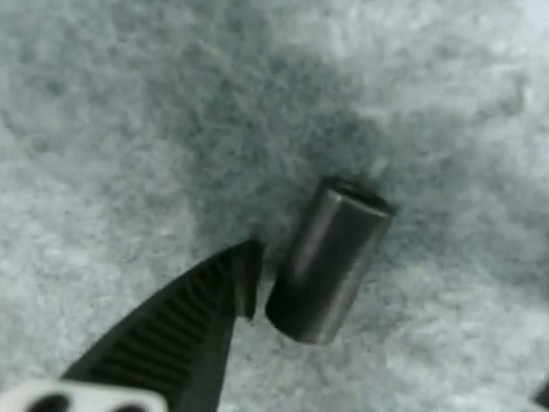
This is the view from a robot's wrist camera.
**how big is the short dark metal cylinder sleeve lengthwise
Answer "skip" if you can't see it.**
~37 mm

